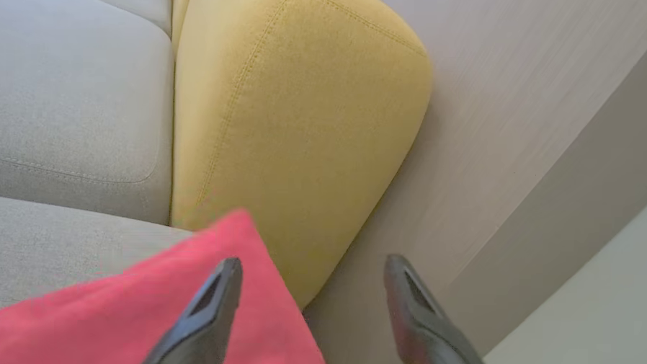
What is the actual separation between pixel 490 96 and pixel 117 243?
496 millimetres

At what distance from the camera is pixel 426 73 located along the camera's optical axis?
1.763ft

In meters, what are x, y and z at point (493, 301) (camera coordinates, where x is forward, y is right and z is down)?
(0.504, 0.249, 0.174)

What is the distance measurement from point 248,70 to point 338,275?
1.381 ft

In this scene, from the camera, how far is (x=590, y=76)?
0.390 m

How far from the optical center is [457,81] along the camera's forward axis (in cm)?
56.2

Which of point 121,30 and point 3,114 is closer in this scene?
point 3,114

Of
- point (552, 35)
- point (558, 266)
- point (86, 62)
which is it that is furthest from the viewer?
point (86, 62)

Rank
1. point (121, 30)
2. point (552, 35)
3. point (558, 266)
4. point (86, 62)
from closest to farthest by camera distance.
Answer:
point (552, 35) < point (558, 266) < point (86, 62) < point (121, 30)

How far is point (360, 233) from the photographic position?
25.90 inches

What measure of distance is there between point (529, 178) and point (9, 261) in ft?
1.719

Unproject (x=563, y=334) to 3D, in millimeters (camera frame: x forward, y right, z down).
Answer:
(503, 355, 223)

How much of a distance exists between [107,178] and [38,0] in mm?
888

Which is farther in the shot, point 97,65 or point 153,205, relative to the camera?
point 97,65

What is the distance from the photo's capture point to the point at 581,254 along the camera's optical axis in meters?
0.493

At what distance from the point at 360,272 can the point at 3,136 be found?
0.566 metres

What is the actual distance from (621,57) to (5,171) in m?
0.698

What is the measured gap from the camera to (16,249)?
292mm

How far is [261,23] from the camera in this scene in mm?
456

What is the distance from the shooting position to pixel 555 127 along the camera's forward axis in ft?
1.345

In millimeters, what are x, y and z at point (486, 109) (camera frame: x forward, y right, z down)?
(499, 216, -94)

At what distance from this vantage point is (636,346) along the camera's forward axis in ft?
1.391

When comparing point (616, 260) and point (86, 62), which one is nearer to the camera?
point (616, 260)
